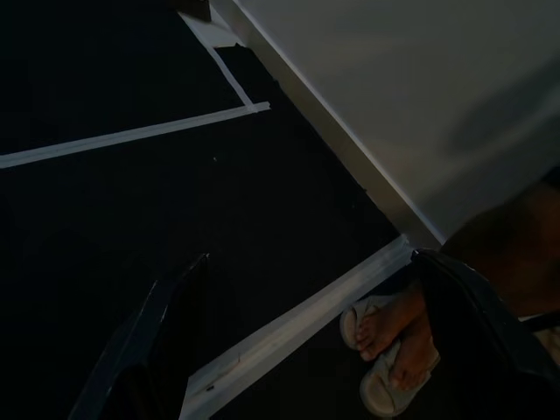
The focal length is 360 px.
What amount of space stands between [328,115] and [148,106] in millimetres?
585

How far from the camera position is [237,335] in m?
0.805

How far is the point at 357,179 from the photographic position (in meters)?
1.215

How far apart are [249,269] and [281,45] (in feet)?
2.796

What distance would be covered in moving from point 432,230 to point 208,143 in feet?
2.382

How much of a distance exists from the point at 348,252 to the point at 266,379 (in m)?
0.427

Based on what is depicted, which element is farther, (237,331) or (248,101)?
(248,101)

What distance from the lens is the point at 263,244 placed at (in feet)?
3.131

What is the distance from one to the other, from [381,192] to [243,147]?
0.469 meters

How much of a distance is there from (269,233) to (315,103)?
534 millimetres

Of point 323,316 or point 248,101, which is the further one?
point 248,101

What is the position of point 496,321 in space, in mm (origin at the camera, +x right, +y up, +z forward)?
(45, -24, 73)

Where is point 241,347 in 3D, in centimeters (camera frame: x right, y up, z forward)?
(-8.8, -31.8, 79.4)

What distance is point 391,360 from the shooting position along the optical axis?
867mm

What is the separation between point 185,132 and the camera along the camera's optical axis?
3.509 feet

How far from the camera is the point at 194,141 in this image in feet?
3.488

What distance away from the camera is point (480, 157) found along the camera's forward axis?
897 millimetres

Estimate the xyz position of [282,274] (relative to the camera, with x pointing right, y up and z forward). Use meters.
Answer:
(0.003, -0.179, 0.926)

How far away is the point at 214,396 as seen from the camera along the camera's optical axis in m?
0.722

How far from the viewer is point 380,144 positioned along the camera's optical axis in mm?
1116
